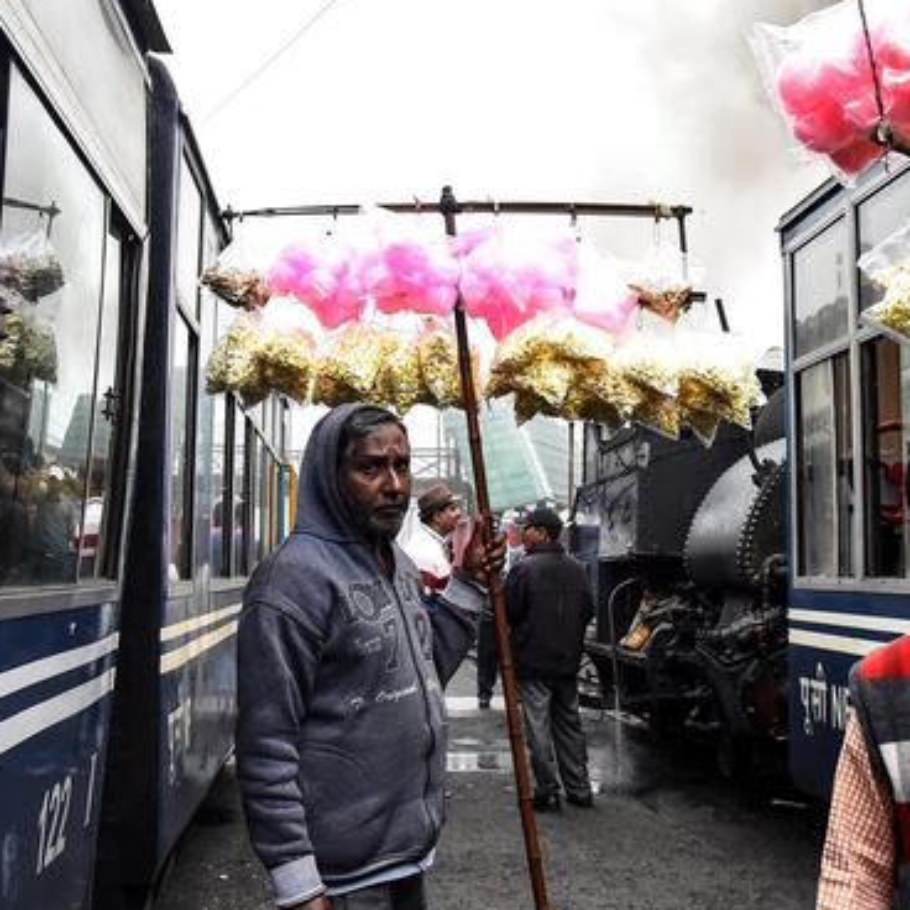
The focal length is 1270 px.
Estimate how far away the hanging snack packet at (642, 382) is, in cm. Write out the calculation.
Opposite edges: (644, 329), (663, 434)
Actual size ≈ 34.2 cm
Size in pixels = √((663 − 644)² + (434 − 329)²) = 107 px
Distance from the camera = focal length × actual size / size in pixels = 1270 × 34.2 / 107 = 405.9 cm
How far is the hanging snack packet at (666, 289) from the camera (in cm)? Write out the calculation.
Opposite edges: (642, 258), (688, 312)
Actual size ≈ 22.8 cm
Size in pixels = √((688 − 642)² + (312 − 258)²) = 71 px
Distance from the camera = focal length × actual size / size in pixels = 1270 × 22.8 / 71 = 407.8 cm
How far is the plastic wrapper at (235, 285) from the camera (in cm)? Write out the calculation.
Opposite edges: (201, 282), (269, 293)
Actual size ≈ 21.7 cm
Size in pixels = √((269 − 201)² + (293 − 282)²) = 69 px
Distance from the camera = focal length × actual size / size in pixels = 1270 × 21.7 / 69 = 399.4 cm
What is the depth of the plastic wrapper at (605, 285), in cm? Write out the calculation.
Opposite edges: (599, 251), (599, 330)
Actual size ≈ 25.2 cm
Size in pixels = 330 − 251 = 79 px
Distance from the camera = focal length × actual size / size in pixels = 1270 × 25.2 / 79 = 405.1 cm
